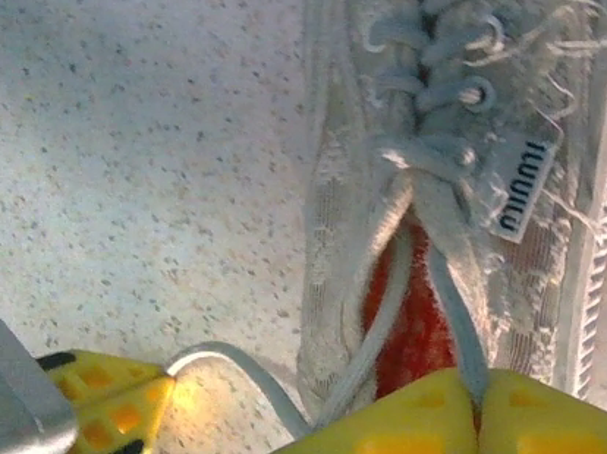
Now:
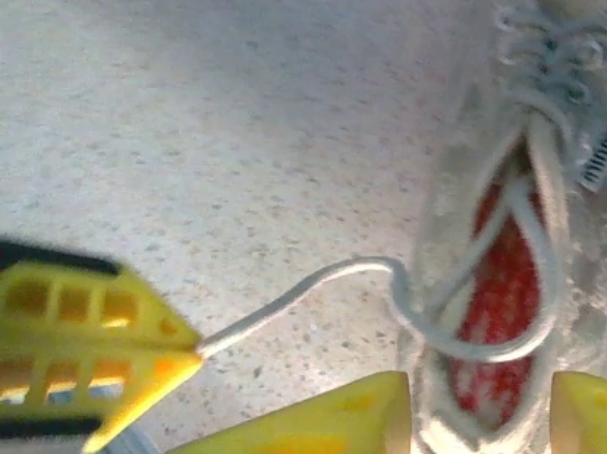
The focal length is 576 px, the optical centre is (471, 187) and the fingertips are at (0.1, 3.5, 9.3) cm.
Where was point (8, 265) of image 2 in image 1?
out of view
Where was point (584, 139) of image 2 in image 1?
[494, 181]
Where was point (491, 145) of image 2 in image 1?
[366, 212]
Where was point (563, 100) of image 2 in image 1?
[457, 121]
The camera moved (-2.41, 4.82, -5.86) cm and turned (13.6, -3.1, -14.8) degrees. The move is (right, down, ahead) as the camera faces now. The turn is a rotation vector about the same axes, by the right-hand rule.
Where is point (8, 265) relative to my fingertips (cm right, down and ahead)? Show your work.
Same point in image 1: out of view, so can't triangulate
Depth ≈ 14.5 cm
Right of the camera = (x − centre x) × depth ÷ focal length = (8 − 471) × 14.5 ÷ 576 = -11.7 cm
Down from the camera = (y − centre y) × depth ÷ focal length = (265 − 187) × 14.5 ÷ 576 = 2.0 cm
Offset = (right, down, depth) − fingertips = (-11.7, 2.0, 14.5) − (0.1, 3.5, 9.3) = (-11.8, -1.5, 5.2) cm
Between the fingers? no
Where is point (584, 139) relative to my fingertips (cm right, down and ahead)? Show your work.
Same point in image 1: (494, 181)
Lens distortion: small
With the camera's turn undone = (494, 181) rotated by (-13.6, 3.1, 14.8) degrees = (509, 329)
Disparity in y = 329 − 139 = 190 px
Pixels from centre = 329 − 187 = 142 px
Depth = (focal length × move down − pixels from centre × move ahead) ÷ disparity = (576 × 4.82 − 142 × (-5.86)) ÷ 190 = (2776.32 − (-832.12)) ÷ 190 = 3608.44 ÷ 190 = 19.0 cm
Right of the camera = (x − centre x) × depth ÷ focal length = (584 − 471) × 19.0 ÷ 576 = 3.7 cm
Down from the camera = (y − centre y) × depth ÷ focal length = (139 − 187) × 19.0 ÷ 576 = -1.6 cm
Offset = (right, down, depth) − fingertips = (3.7, -1.6, 19.0) − (0.1, 3.5, 9.3) = (3.6, -5.1, 9.7) cm
Between the fingers? no
